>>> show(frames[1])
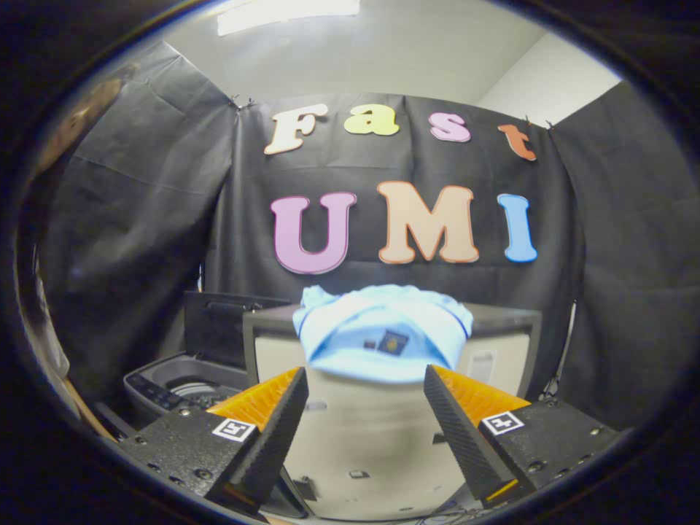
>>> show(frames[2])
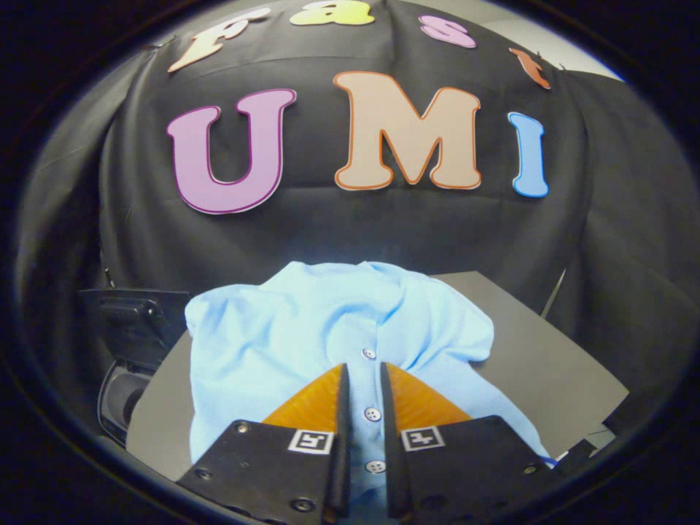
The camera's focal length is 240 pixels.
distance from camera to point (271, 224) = 472mm
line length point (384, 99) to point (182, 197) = 473mm
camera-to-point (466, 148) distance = 410mm
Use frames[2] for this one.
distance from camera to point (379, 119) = 368mm
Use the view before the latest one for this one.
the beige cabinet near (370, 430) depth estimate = 207mm
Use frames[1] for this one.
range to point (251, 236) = 767mm
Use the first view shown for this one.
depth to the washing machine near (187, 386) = 351mm
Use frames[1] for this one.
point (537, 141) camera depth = 749mm
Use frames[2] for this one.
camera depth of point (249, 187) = 431mm
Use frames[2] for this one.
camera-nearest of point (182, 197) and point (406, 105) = point (406, 105)
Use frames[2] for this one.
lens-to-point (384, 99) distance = 349mm
